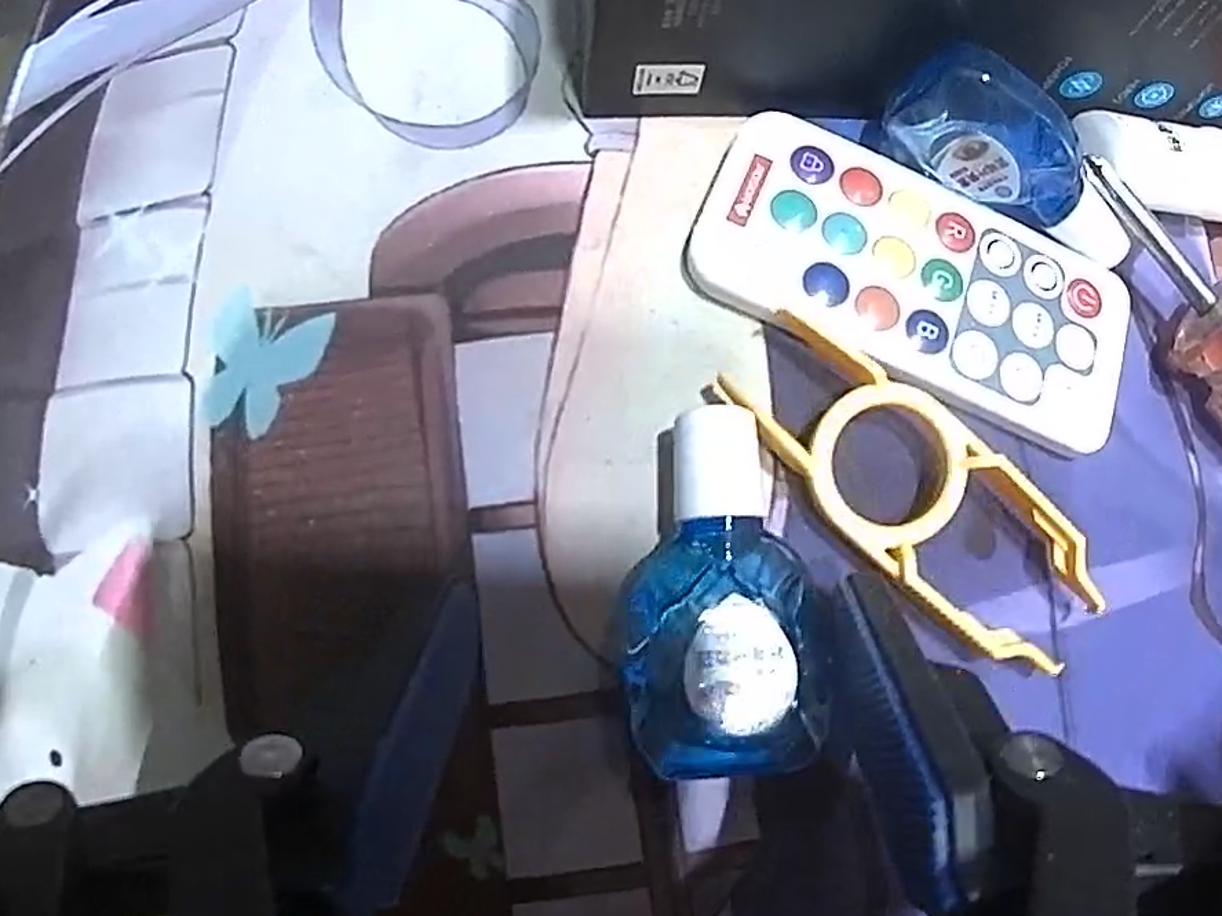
In image pixels, stepping by dx = x of the small blue bottle at 723,654 minus x of the white remote at 907,278 moves you which way, right or left? Return JSON.
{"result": "left"}
To slide the small blue bottle at 723,654 away from the white remote at 907,278, which way do I push it, right or left, from the camera's view? Return JSON.
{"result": "left"}
If y increases upward from the bottom of the image, is the y of the white remote at 907,278 minus the y of the small blue bottle at 723,654 negative or positive? Return JSON.
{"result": "positive"}
